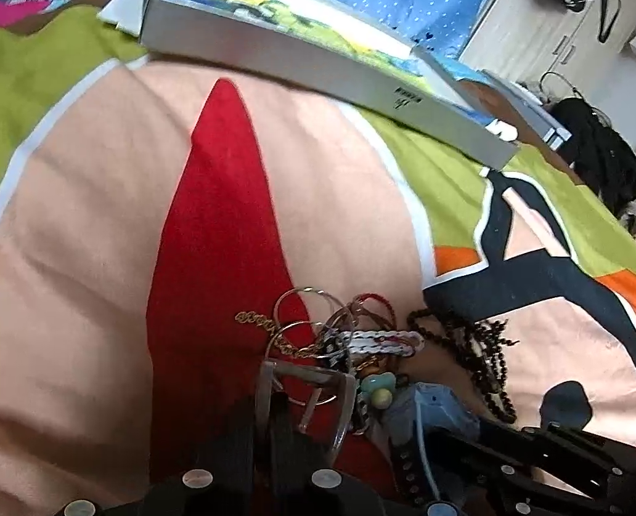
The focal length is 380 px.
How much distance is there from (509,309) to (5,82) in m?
0.389

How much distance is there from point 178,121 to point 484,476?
0.234 m

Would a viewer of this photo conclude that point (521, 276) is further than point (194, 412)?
Yes

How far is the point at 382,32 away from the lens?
437 millimetres

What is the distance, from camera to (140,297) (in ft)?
0.488

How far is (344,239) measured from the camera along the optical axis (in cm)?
23.7

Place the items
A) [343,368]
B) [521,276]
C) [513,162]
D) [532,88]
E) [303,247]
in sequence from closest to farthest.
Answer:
[343,368] < [303,247] < [521,276] < [513,162] < [532,88]

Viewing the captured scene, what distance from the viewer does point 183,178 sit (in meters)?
0.178

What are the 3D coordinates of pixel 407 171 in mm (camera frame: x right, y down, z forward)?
(66, -64, 268)

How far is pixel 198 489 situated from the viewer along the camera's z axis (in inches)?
2.49

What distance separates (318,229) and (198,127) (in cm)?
9.3

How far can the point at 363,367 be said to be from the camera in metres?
0.207

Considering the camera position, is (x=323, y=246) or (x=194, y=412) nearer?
(x=194, y=412)

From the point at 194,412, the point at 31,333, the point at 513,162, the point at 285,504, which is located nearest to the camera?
the point at 285,504

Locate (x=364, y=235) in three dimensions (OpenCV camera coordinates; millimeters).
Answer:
(30, -15, 245)

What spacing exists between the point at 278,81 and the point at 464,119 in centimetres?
15.1

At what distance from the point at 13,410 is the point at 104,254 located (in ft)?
0.248

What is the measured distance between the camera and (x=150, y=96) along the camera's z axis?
18.2 cm

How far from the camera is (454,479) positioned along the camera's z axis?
149mm

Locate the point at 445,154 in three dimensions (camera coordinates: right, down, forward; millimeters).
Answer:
(111, -91, 307)

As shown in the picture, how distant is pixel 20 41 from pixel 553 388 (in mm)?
519

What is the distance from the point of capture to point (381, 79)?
23.6 centimetres

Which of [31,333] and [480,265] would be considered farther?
[480,265]
